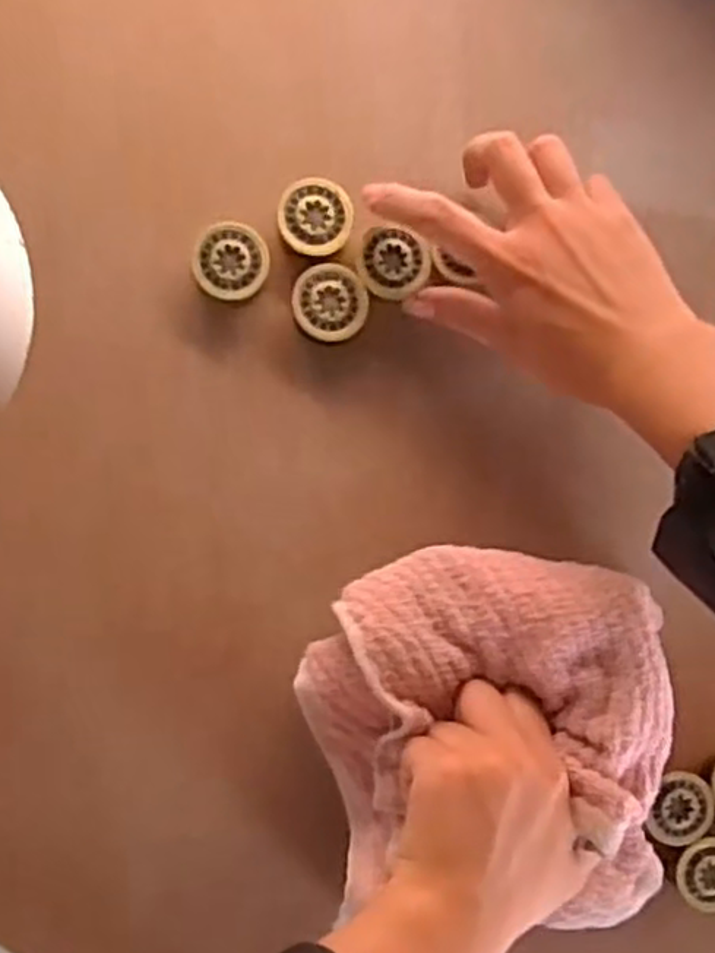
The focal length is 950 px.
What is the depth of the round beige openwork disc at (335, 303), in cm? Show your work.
Edge pixels: (330, 262), (330, 344)
Actual span ≈ 3.8 cm
Span in the image = 344 − 262 = 82 px
Distance = focal length × actual span ÷ span in the image = 950 × 3.8 ÷ 82 = 44.0 cm
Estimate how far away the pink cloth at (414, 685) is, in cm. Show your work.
Edge pixels: (549, 560), (552, 929)
Actual span ≈ 16.0 cm
Span in the image = √((552 − 549)² + (929 − 560)²) = 369 px
Distance = focal length × actual span ÷ span in the image = 950 × 16.0 ÷ 369 = 41.2 cm
